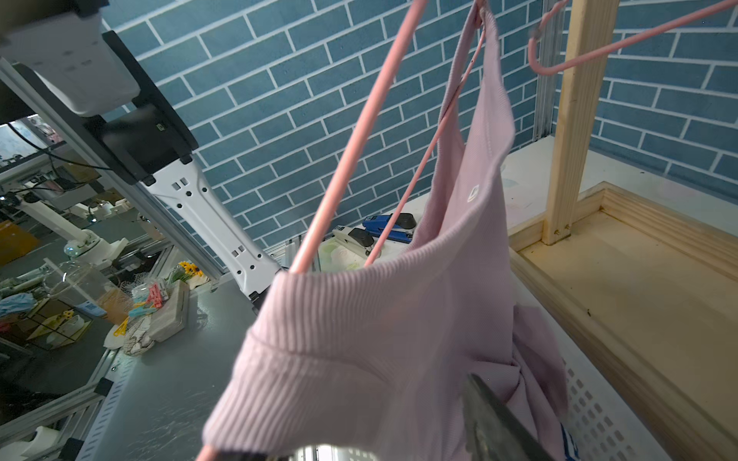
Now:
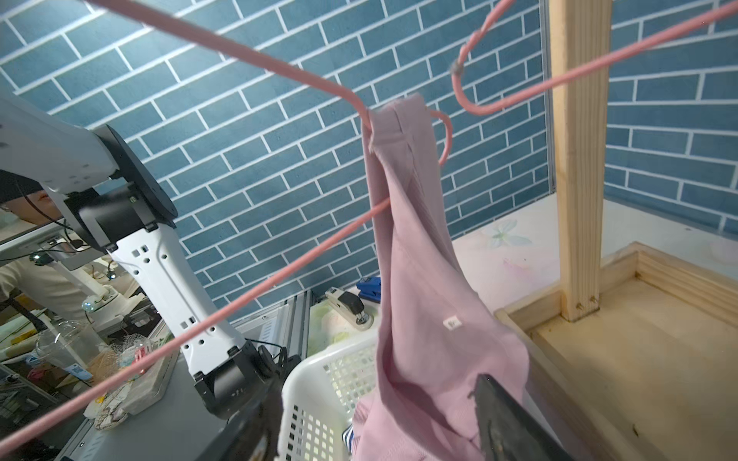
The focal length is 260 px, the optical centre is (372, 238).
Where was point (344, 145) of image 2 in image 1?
[350, 83]
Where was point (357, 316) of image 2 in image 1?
[367, 248]
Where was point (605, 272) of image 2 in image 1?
[578, 206]
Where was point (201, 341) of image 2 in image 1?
[252, 266]
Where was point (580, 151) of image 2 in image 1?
[581, 99]
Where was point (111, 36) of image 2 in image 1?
out of view
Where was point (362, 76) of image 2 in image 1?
[372, 8]
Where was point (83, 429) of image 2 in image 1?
[108, 358]
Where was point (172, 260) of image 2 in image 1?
[212, 193]
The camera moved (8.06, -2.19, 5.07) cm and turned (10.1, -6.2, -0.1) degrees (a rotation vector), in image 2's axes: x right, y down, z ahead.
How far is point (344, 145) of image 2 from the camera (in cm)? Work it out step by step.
Same point in image 1: (350, 83)
Lens distortion: small, but non-square pixels can throw off triangulation
Estimated depth ≈ 57.7 cm
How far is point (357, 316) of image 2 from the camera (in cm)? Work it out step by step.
Same point in image 1: (367, 248)
Lens distortion: small
Without the rotation = (367, 248) rotated by (-10.1, 6.2, 0.1) degrees = (395, 295)
Parallax in x = 395 - 357 = 38 px
Pixels from centre = 395 - 372 = 23 px
Depth = (focal length · move right - pixels from centre · move ahead) / parallax = (260 · 8.06 - 23 · 5.07) / 38 = (2095.6 - 116.61) / 38 = 1978.99 / 38 = 52.1 cm
